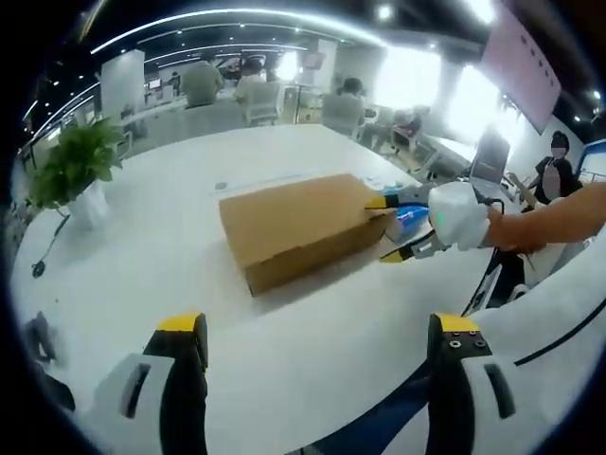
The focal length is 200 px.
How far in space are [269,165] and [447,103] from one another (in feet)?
12.576

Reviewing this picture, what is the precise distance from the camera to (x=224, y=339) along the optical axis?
0.242 m

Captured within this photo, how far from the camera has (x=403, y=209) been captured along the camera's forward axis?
0.440 metres

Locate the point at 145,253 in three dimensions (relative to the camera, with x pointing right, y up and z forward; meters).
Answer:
(-0.365, -0.047, 0.318)

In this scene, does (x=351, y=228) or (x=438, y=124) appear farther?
(x=438, y=124)

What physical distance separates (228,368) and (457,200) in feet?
1.193

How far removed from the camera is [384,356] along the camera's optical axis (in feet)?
0.820

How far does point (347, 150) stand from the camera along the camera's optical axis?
842 millimetres

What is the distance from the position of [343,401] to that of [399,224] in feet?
1.184

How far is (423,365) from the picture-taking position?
232mm

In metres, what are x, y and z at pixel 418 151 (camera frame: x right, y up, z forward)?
(1.450, 1.124, 2.384)

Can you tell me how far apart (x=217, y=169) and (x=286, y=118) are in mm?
3265

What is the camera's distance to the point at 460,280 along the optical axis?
1.224 ft

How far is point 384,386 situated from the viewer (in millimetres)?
214

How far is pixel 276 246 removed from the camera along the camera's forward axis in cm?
26.8

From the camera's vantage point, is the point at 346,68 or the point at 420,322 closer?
the point at 420,322

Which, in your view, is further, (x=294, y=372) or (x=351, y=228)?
(x=351, y=228)

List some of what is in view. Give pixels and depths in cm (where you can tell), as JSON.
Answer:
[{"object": "white table", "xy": [181, 275], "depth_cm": 30.5}, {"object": "dark cable", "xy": [39, 269]}, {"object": "brown cardboard shoe box", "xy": [294, 228], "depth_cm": 29.5}, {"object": "laptop", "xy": [492, 157]}, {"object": "potted plant", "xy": [71, 166]}]
